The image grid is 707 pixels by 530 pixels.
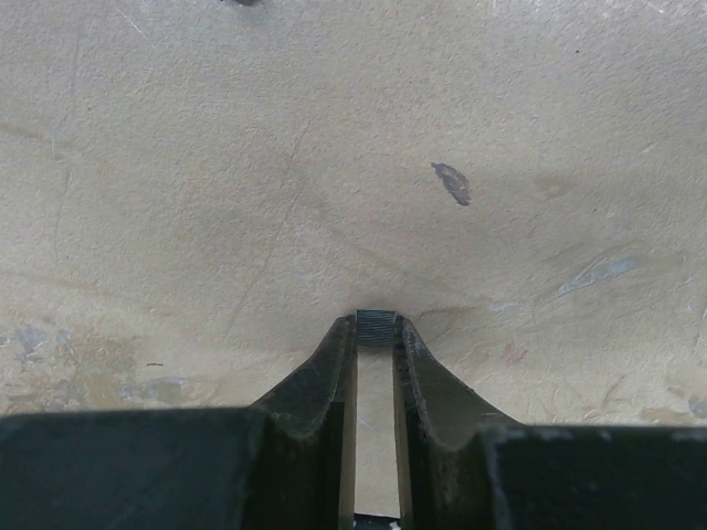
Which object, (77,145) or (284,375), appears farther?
(284,375)

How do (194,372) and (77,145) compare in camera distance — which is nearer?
(77,145)

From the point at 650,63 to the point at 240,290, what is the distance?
0.13 m

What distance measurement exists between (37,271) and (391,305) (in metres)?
0.11

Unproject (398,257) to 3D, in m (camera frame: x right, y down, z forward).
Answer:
(0.013, -0.002, 0.140)

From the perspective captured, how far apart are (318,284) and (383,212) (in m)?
0.03

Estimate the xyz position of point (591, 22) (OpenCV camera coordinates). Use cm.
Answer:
(5.5, -5.6, 10.8)

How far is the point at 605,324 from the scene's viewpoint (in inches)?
5.61

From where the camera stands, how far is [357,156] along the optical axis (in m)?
0.13

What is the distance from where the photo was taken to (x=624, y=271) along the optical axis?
0.13 meters

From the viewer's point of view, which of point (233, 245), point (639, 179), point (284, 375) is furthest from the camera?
point (284, 375)

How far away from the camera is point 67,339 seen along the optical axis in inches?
6.52

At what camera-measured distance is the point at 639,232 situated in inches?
5.07

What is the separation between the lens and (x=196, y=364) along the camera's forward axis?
0.542ft

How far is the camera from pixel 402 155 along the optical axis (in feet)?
0.41

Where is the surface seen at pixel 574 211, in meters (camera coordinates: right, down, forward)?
(0.061, -0.015, 0.128)

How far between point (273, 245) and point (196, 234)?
0.02 m

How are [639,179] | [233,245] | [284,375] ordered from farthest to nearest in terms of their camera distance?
[284,375]
[233,245]
[639,179]

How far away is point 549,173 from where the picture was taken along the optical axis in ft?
0.41

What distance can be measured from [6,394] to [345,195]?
5.87 inches

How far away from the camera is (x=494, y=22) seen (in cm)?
11.0

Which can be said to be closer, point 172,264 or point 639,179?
point 639,179

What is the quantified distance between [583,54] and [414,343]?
0.08 m
